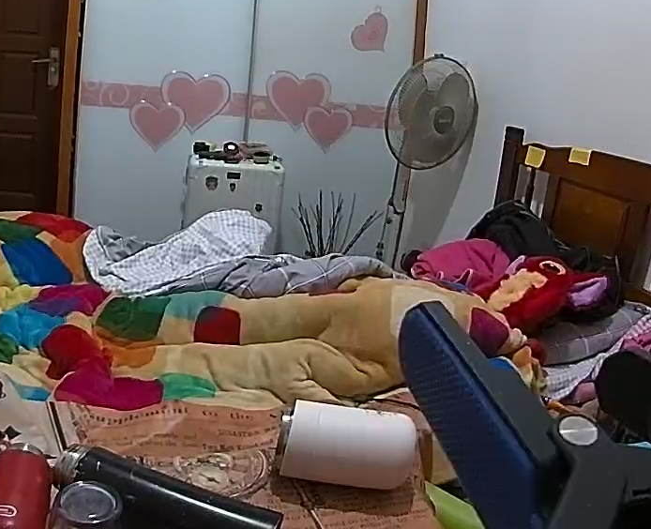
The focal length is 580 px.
Estimate how far the red cup at 13,506 lies from the white flask at 346,445 in the physical scene.
0.31 m
Estimate how far the colourful quilt at 121,309 lies from pixel 282,99 in the physical scene.
1.56 m
Estimate how far pixel 35,30 lies from pixel 320,164 in the physical scene.
1.55 m
